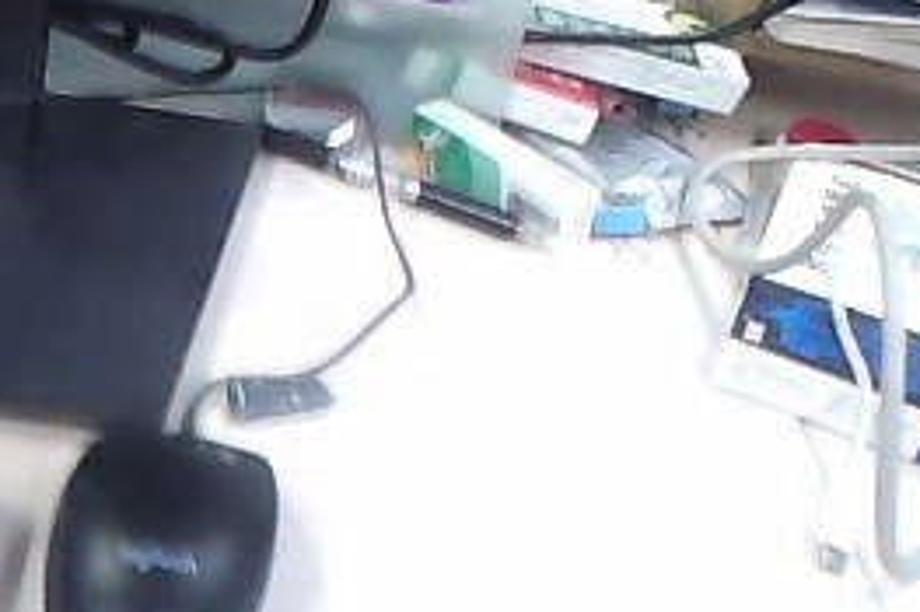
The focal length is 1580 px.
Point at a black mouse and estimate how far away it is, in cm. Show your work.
Location: (162, 540)
Edge pixels: (46, 553), (256, 606)
Span in pixels = √((256 − 46)² + (606 − 553)²) = 217 px
Real span ≈ 5.7 cm
Depth = focal length × real span / span in pixels = 1580 × 5.7 / 217 = 41.5 cm
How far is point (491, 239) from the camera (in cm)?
66.4
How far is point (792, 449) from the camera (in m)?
0.571
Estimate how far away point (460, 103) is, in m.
0.712
